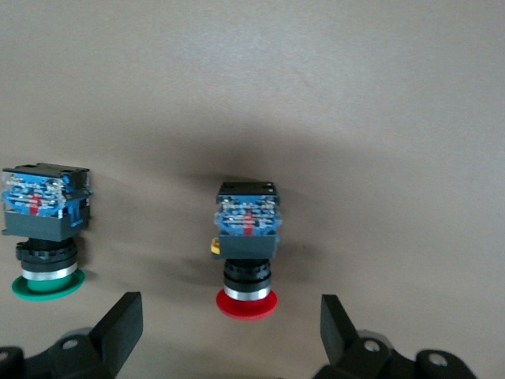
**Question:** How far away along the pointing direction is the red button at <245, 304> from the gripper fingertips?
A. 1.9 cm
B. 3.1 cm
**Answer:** A. 1.9 cm

